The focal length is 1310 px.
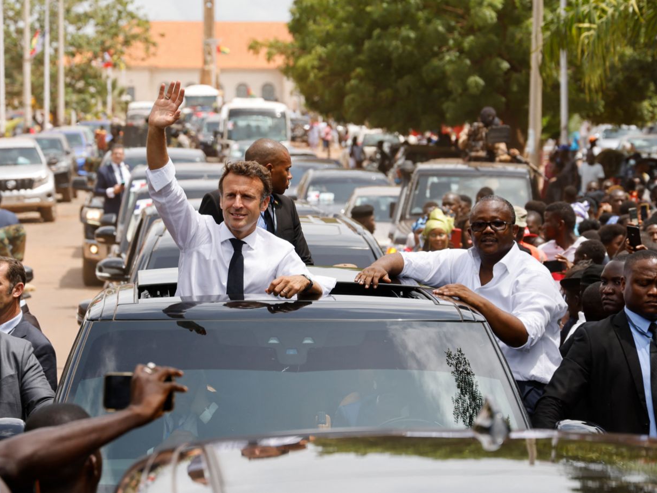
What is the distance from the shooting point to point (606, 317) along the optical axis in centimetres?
658

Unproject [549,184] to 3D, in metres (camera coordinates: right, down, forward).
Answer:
(3.40, -0.95, 20.23)

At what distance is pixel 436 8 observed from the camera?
1127 inches

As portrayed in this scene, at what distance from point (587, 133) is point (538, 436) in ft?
200

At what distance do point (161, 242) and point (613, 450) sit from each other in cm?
610

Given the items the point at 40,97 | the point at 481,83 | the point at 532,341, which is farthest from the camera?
the point at 40,97

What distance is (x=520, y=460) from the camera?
2.77 meters

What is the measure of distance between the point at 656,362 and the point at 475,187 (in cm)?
993

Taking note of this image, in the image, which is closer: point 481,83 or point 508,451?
point 508,451

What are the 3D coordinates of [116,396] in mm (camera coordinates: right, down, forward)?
(-535, 378, 3293)

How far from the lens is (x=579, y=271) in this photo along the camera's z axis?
25.7 ft

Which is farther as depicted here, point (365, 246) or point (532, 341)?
point (365, 246)

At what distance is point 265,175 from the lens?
546 cm

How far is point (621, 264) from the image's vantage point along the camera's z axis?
6363mm

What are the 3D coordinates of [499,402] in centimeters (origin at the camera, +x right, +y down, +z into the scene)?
(58, 52, 443)

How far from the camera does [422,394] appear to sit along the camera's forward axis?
4459mm

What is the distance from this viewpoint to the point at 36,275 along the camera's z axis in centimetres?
1867

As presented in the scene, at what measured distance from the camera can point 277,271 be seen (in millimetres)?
5310

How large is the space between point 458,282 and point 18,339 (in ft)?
6.46

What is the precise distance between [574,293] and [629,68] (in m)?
22.0

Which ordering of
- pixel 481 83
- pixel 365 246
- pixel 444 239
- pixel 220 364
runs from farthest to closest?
pixel 481 83
pixel 444 239
pixel 365 246
pixel 220 364

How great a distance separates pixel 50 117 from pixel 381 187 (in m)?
49.9

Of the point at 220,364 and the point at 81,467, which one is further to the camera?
the point at 220,364
